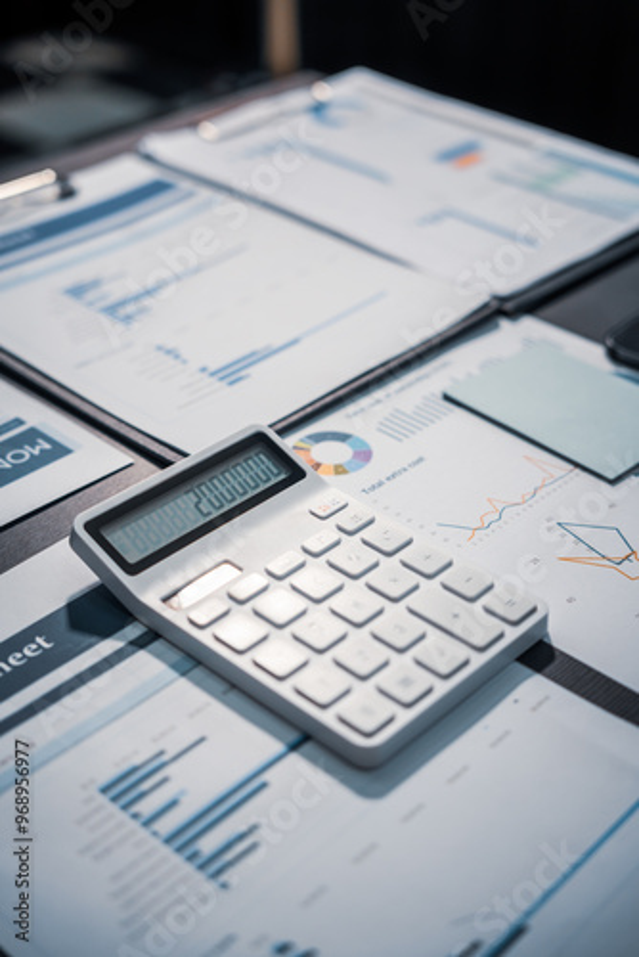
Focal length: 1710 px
Prompt: What depth would a depth sensor at the camera report for the large white calculator key seen at (456, 617), in millimetres? A rough figure will do.
Response: 635 mm, roughly.

Prompt: What depth would a depth sensor at the camera report for the calculator lcd display, in millimetres? A rough figure will do.
Response: 674 mm, roughly.

Prompt: What depth would a depth sensor at the camera report for the calculator seen at (305, 596), in millimetres? A rough figure will do.
Response: 647 mm, roughly.

Prompt: What depth would a depth sensor at the camera report for the calculator keypad, in millimetres? A rough figure will do.
Response: 635 mm, roughly.

